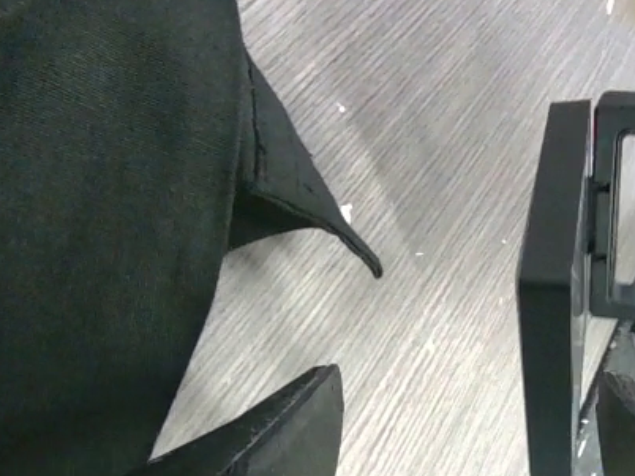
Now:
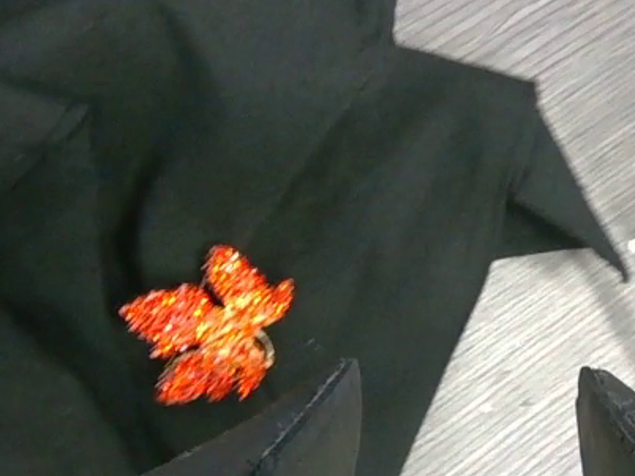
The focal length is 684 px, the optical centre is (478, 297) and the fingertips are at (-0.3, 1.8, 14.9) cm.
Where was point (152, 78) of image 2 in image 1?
out of view
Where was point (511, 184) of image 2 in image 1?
[240, 168]
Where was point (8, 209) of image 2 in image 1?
out of view
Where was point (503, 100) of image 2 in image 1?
[195, 13]
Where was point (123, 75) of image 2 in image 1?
out of view
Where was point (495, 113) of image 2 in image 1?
[184, 35]
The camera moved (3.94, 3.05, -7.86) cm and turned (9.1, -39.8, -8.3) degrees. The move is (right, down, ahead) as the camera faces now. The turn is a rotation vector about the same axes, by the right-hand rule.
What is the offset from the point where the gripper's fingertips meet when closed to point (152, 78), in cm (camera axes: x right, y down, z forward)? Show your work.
Match in image 1: out of view, so can't triangulate
Depth ≈ 16.1 cm
Right of the camera = (x − centre x) × depth / focal length = (152 − 478) × 16.1 / 684 = -7.7 cm
Down from the camera = (y − centre y) × depth / focal length = (78 − 297) × 16.1 / 684 = -5.2 cm
From the fingertips = (right, down, depth) − fingertips = (-7.7, -5.2, 16.1) − (-0.3, 1.8, 14.9) = (-7.4, -7.0, 1.2) cm
Between the fingers? no
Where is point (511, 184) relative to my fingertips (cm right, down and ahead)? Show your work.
Match in image 1: (240, 168)
Lens distortion: small
Without the rotation = (240, 168) rotated by (-9.1, 39.8, 8.3) degrees = (748, 284)
Parallax in x = 748 − 511 = 237 px
Pixels from centre = 748 − 478 = 270 px
Depth = (focal length × move right − pixels from centre × move ahead) / parallax = (684 × 3.94 − 270 × (-7.86)) / 237 = (2694.96 − (-2122.2)) / 237 = 4817.16 / 237 = 20.3 cm
Right of the camera = (x − centre x) × depth / focal length = (511 − 478) × 20.3 / 684 = 1.0 cm
Down from the camera = (y − centre y) × depth / focal length = (184 − 297) × 20.3 / 684 = -3.4 cm
From the fingertips = (right, down, depth) − fingertips = (1.0, -3.4, 20.3) − (-0.3, 1.8, 14.9) = (1.3, -5.2, 5.4) cm
Between the fingers? no
